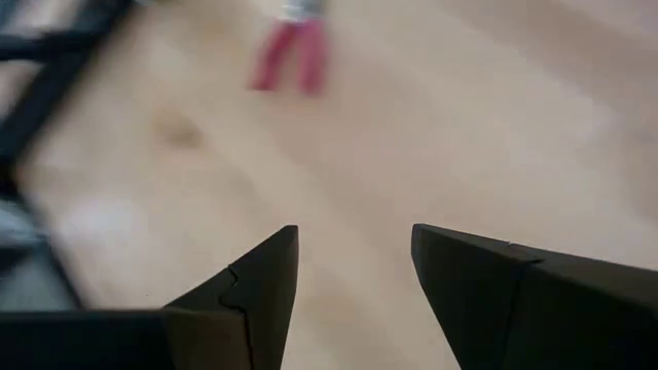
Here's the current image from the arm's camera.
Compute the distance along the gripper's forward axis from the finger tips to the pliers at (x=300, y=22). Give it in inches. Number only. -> 10.4
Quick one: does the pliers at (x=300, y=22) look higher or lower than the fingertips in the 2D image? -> higher
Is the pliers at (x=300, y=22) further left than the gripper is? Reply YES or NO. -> YES
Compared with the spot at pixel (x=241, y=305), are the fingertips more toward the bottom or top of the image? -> top
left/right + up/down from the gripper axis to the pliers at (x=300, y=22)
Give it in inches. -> 1.5 to the left; 3.5 up
